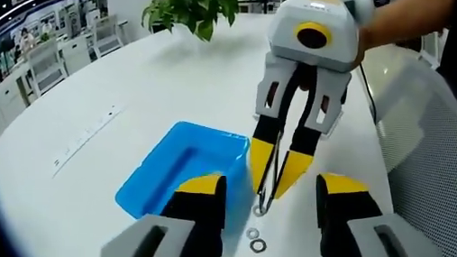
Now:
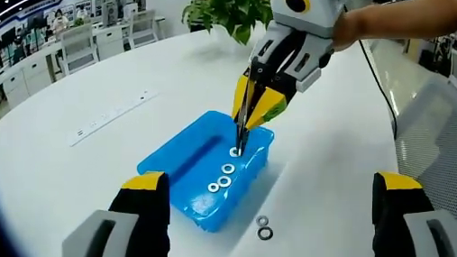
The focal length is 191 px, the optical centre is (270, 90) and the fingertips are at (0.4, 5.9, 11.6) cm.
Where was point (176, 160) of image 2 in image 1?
[153, 181]
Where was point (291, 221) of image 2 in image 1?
[283, 231]
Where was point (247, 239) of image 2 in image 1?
[241, 253]
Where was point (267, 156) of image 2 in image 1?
[246, 164]
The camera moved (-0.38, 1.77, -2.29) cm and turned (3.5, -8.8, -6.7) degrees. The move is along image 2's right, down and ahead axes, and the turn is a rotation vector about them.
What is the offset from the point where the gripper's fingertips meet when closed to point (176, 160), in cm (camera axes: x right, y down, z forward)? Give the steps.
Match in image 1: (153, 181)
Lens distortion: too large to triangulate
Estimated depth ~ 24.5 cm
Right of the camera ~ -14.0 cm
Down from the camera ~ 10.4 cm
Offset = (right, down, depth) - fingertips = (-14.0, 10.4, 24.5) - (0.4, 5.9, 11.6) = (-14.4, 4.5, 12.9) cm
If I closed now, would that point be between the fingertips? no
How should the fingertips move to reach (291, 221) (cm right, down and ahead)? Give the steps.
Match in image 1: (283, 231)
Lens distortion: too large to triangulate
Estimated depth ~ 19.6 cm
Right of the camera ~ 2.7 cm
Down from the camera ~ 16.3 cm
Offset = (right, down, depth) - fingertips = (2.7, 16.3, 19.6) - (0.4, 5.9, 11.6) = (2.3, 10.4, 8.0) cm
If I closed now, would that point be between the fingertips? no
